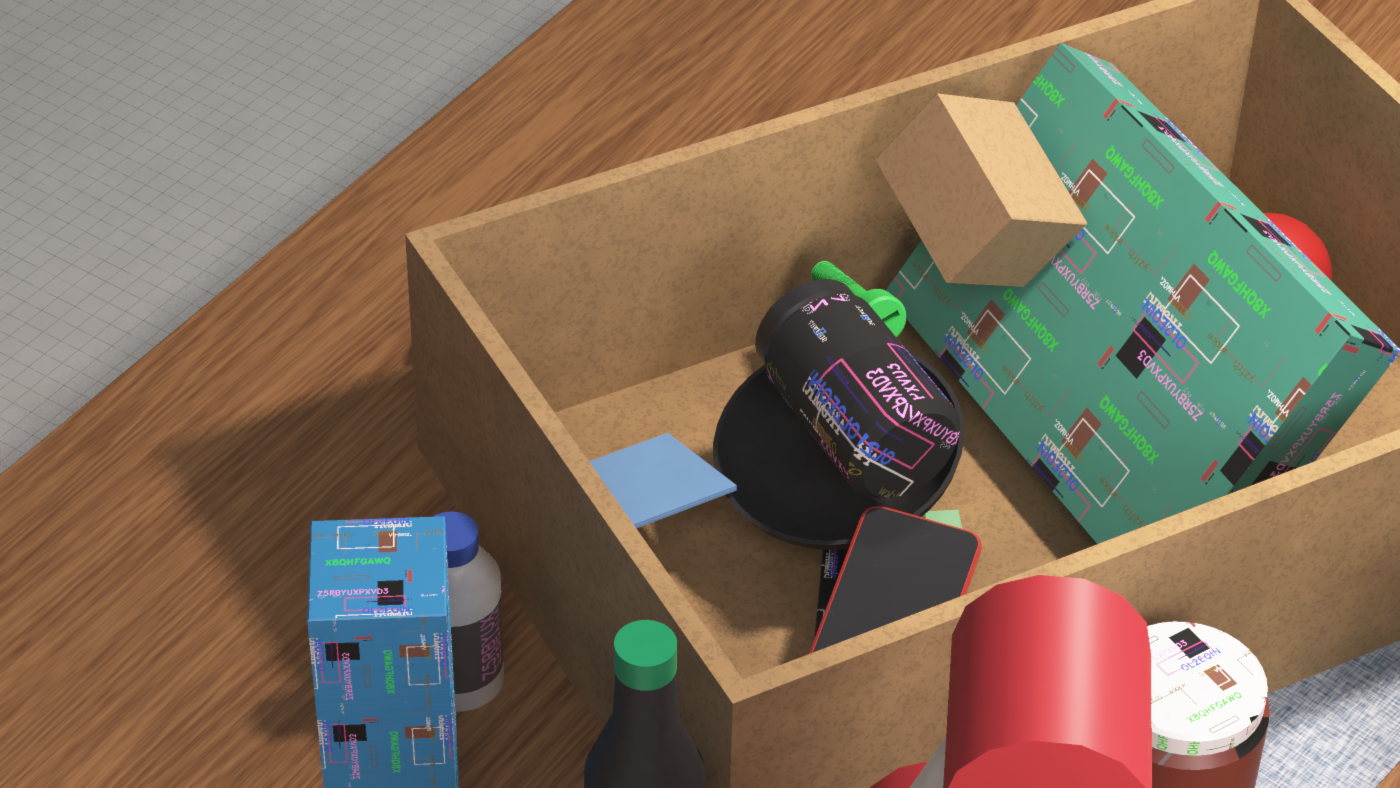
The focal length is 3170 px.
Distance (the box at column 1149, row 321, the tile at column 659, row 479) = 1.0 feet
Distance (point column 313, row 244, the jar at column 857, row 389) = 1.5 feet
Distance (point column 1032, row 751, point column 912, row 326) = 2.4 feet
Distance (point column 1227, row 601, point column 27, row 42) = 6.1 feet
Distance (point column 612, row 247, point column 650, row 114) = 1.0 feet
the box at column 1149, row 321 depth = 6.0 feet
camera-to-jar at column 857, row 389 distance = 5.8 feet
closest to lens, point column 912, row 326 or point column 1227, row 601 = point column 1227, row 601
